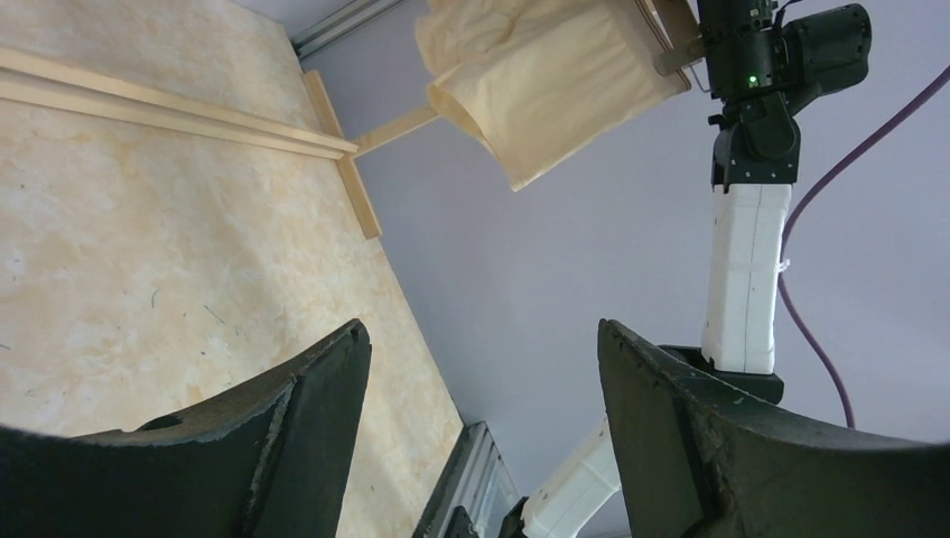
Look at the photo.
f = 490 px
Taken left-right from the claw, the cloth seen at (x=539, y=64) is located 6 cm right.
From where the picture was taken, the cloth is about 51 cm away.
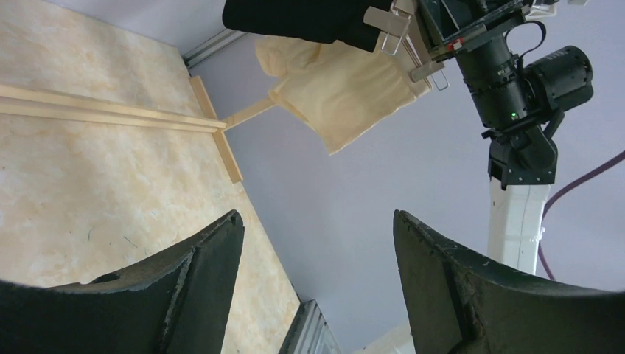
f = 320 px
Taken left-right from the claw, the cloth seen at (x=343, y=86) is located 4 cm right.
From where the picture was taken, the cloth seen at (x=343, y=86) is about 53 cm away.
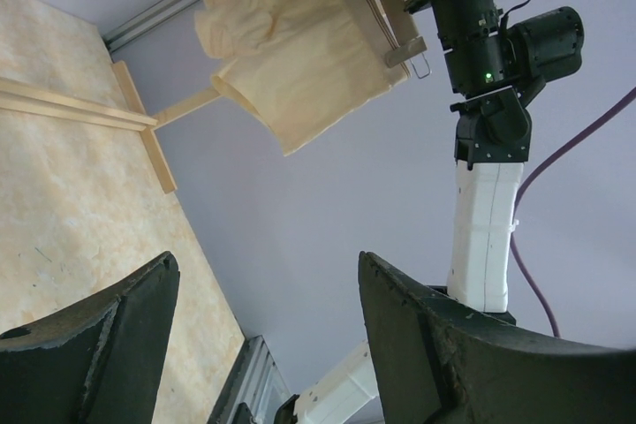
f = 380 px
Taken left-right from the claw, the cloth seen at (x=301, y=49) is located 5 cm right.
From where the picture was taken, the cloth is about 52 cm away.
